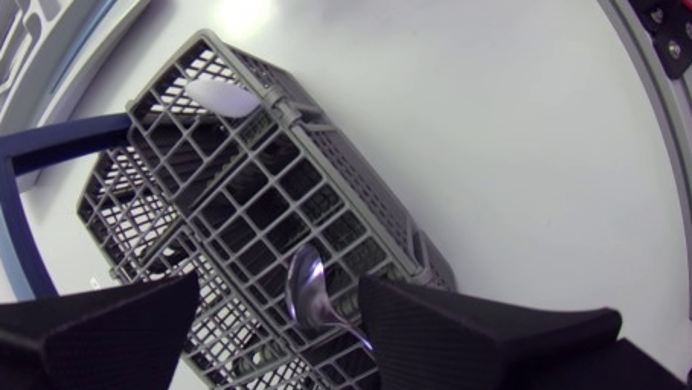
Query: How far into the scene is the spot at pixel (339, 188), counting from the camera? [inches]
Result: roughly 5.7 in
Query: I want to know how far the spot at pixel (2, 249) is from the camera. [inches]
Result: roughly 2.6 in
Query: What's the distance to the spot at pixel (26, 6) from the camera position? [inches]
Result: roughly 10.0 in
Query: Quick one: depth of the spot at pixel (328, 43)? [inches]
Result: roughly 9.7 in
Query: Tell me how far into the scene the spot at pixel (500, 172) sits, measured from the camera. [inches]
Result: roughly 9.6 in
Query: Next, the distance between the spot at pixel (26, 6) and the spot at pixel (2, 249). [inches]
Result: roughly 17.6 in
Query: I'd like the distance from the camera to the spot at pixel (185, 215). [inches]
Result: roughly 6.1 in
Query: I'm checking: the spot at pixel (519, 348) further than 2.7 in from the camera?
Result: no
